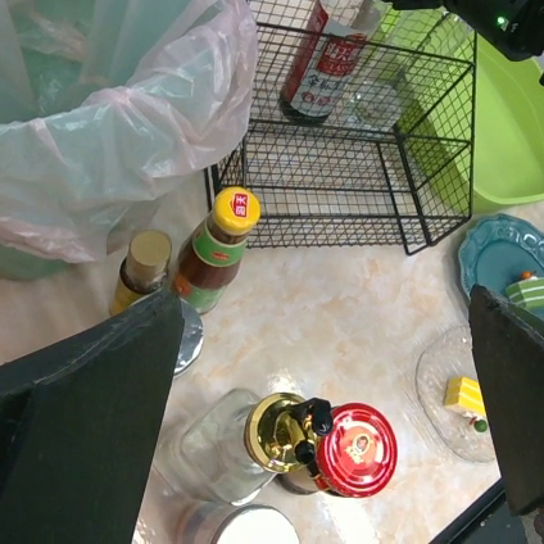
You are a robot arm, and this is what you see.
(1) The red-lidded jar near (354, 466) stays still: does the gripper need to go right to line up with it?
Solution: yes
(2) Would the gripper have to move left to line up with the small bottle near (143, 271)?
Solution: yes
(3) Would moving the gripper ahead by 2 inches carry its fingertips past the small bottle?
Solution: no
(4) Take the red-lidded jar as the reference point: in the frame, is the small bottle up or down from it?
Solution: up
